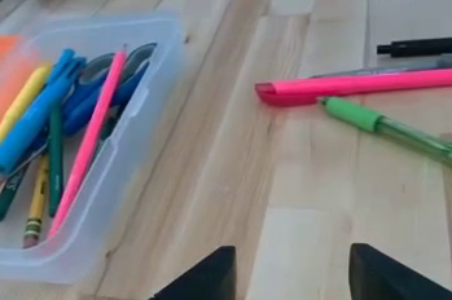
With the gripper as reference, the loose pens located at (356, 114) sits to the right.
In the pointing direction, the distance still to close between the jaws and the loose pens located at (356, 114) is 6 inches.
